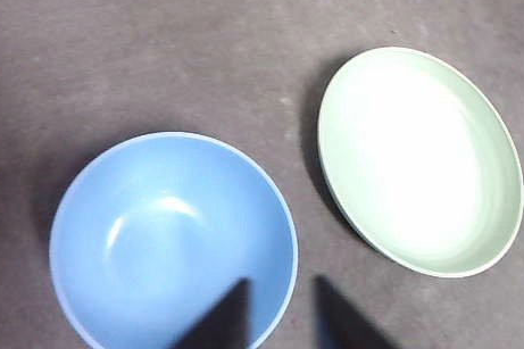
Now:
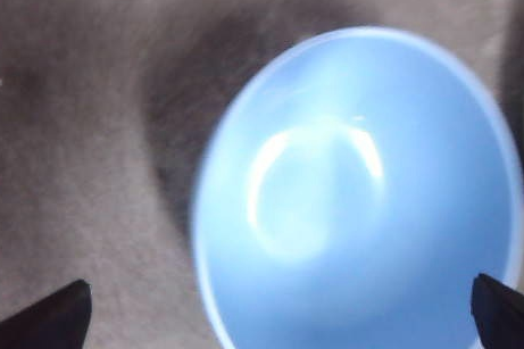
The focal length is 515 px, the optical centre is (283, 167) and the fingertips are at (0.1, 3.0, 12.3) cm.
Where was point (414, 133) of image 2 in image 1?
[221, 196]
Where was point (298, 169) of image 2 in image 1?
[142, 235]
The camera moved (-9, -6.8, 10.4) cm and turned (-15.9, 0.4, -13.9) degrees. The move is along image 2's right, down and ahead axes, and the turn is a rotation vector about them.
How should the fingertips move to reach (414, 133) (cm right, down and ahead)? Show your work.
Match in image 1: (221, 196)
Lens distortion: small
Corrected for the turn = (221, 196) rotated by (15.9, -0.4, 13.9) degrees = (228, 36)
Disparity in x = 228 - 414 = -186 px
Pixels from centre = 228 - 283 = -55 px
Depth = (focal length * move right - pixels from centre * move ahead) / disparity = (515 * (-9) - (-55) * 10.4) / (-186) = (-4635 - (-572)) / (-186) = -4063 / (-186) = 21.8 cm
Right of the camera = (x - centre x) * depth / focal length = (414 - 283) * 21.8 / 515 = 5.5 cm
Down from the camera = (y - centre y) * depth / focal length = (133 - 167) * 21.8 / 515 = -1.4 cm
Offset = (right, down, depth) - fingertips = (5.5, -1.4, 21.8) - (0.1, 3.0, 12.3) = (5.4, -4.4, 9.5) cm
Would the fingertips close on that exact spot? no
